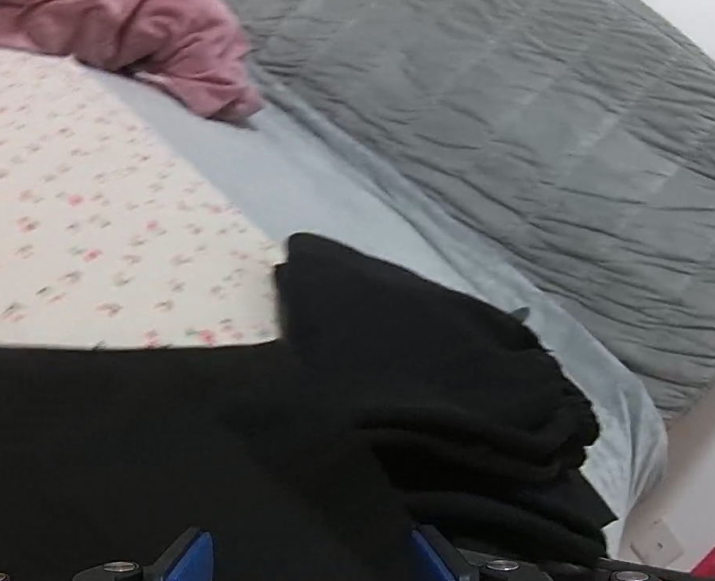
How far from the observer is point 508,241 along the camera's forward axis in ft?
2.991

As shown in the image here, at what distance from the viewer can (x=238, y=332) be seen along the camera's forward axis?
13.16 inches

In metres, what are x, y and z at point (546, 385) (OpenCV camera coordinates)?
(0.120, 0.057, 0.358)

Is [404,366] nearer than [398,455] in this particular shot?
No

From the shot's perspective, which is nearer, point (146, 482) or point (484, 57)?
point (146, 482)

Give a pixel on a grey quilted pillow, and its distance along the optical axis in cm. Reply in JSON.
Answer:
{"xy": [537, 84], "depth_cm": 94.8}

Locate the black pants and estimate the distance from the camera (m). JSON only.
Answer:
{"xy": [393, 394], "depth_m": 0.283}

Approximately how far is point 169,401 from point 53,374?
0.049m

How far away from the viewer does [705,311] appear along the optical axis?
0.780 m

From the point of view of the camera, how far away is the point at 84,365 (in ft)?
0.694

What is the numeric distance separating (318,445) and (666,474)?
87.4 cm

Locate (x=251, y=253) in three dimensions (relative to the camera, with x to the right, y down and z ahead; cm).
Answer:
(-8.0, -3.0, 44.9)

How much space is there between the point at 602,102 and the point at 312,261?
74.4 centimetres

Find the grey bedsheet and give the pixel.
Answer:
[354,196]

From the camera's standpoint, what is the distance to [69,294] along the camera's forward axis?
0.263 m

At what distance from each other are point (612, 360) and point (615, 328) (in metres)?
0.054

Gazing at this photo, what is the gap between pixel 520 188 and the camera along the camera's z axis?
92.1 centimetres

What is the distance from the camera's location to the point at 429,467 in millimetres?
274

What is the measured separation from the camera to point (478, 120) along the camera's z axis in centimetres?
96.8

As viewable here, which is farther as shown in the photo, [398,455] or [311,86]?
[311,86]
